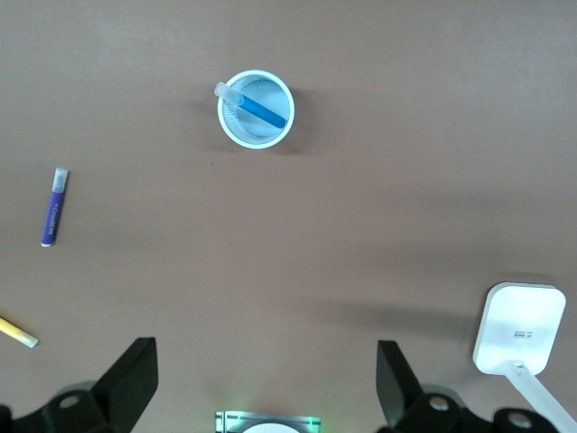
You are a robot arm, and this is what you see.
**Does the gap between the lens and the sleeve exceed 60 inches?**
I can't see the sleeve here.

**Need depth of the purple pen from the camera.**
22.9 inches, roughly.

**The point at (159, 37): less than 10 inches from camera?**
no

